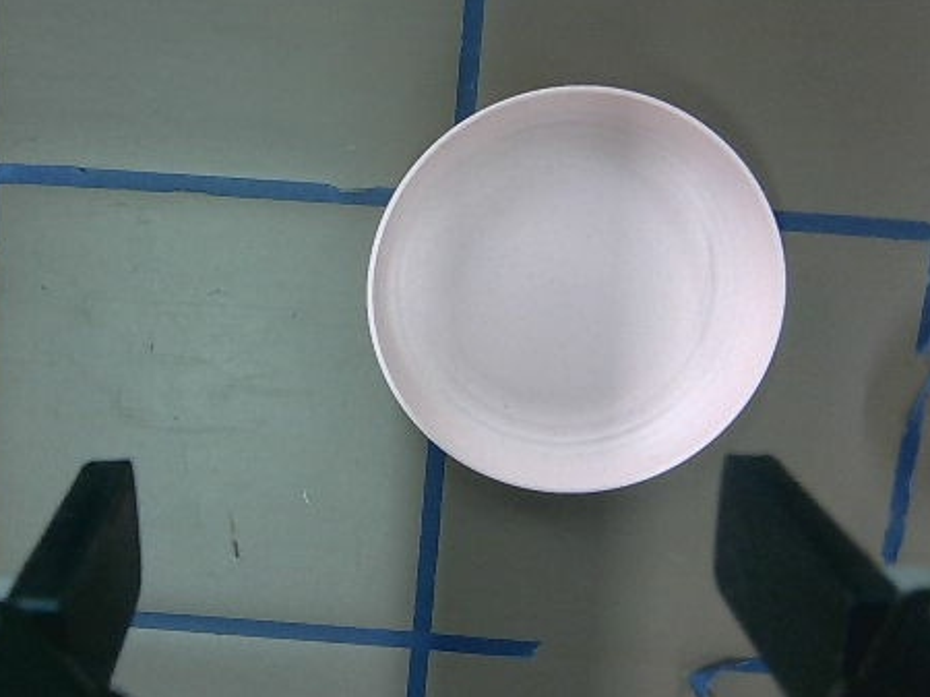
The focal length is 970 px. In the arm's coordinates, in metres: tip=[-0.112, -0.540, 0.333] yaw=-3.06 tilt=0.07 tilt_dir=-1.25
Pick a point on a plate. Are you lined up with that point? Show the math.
Plate: pixel (575, 280)
Where the gripper would land: (405, 242)
Offset right in the picture ≈ 0.083 m
Offset up in the picture ≈ -0.021 m
Picture right, in the arm's axes = (cos(yaw), sin(yaw)) = (cos(-3.06), sin(-3.06)) = (-0.997, -0.082)
Picture up, in the arm's axes = (-sin(yaw), cos(yaw)) = (0.082, -0.997)
Move = offset right · picture right + offset up · picture up = 0.083 · (-0.997, -0.082) + (-0.021) · (0.082, -0.997) = (-0.084, 0.014) m
Target = tip + move = (-0.112, -0.540) + (-0.084, 0.014) = (-0.196, -0.526) m
Length of the move = √((-0.084)² + 0.014²) = 0.085 m
Lined up (within 0.02 m)? 0.085 ≥ 0.02, so no
